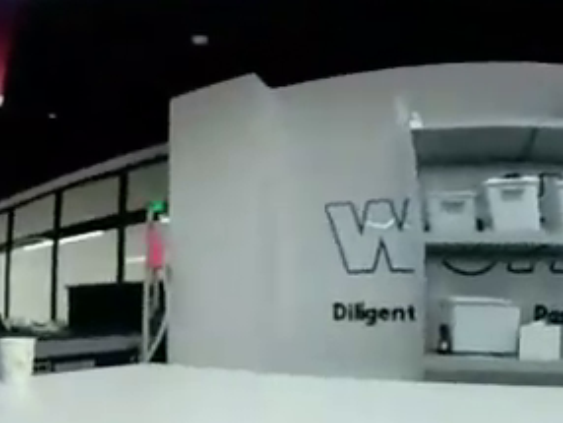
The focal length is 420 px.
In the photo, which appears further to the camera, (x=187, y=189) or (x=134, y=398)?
(x=187, y=189)

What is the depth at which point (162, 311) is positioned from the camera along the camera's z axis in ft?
8.72

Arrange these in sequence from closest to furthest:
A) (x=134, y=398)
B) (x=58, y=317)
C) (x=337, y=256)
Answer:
1. (x=134, y=398)
2. (x=337, y=256)
3. (x=58, y=317)

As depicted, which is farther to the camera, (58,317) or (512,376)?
(58,317)

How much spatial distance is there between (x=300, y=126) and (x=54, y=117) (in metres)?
2.19

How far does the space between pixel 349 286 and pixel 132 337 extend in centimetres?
147.9

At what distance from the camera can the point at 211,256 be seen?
2810 millimetres

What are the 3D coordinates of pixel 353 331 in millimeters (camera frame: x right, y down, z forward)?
(466, 716, 2514)

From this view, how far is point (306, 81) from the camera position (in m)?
3.05

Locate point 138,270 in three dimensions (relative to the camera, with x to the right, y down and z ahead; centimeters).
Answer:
(-133.9, 54.2, 374.7)

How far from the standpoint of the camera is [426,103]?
8.846 ft

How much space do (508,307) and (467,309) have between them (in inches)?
9.17

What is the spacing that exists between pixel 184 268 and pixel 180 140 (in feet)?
3.18

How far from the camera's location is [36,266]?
4274mm

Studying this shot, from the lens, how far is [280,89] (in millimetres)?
3071

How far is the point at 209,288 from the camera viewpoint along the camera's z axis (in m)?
2.76

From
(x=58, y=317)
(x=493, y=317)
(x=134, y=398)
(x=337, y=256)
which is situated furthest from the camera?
(x=58, y=317)

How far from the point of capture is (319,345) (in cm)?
256.0

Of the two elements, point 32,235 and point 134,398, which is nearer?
point 134,398

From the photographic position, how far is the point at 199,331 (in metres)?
2.70

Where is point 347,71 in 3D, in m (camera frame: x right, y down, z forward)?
(0.529, -1.047, 2.981)

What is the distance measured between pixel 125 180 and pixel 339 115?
2317 mm

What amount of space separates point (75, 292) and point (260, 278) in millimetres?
2190
